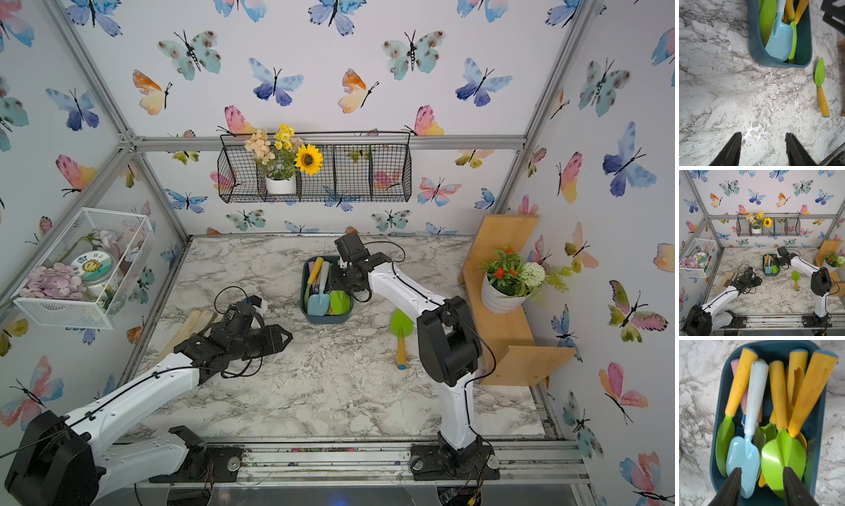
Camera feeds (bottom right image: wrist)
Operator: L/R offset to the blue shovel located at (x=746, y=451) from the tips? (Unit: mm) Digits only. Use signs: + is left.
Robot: 22
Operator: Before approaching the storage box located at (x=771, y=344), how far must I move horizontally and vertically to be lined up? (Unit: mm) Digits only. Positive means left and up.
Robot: [-17, 104]
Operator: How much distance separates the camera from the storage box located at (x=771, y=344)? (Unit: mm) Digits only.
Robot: 163
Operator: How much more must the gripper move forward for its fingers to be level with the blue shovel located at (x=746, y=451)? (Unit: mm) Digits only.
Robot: 69
